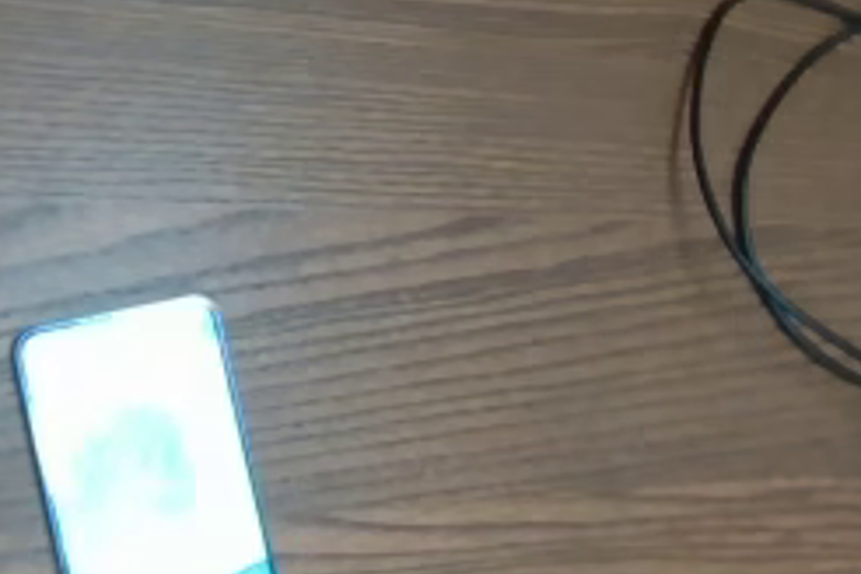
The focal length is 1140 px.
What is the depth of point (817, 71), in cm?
57.7
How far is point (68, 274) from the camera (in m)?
0.420
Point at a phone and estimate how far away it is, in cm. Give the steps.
Pixel: (124, 372)
Edges: (56, 555), (258, 510)
Span in the image = sqrt((258 - 56)^2 + (555 - 510)^2) = 207 px
True span ≈ 7.4 cm
Distance from the camera = focal length * true span / span in the image = 1140 * 7.4 / 207 = 40.8 cm
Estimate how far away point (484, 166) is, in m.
0.494
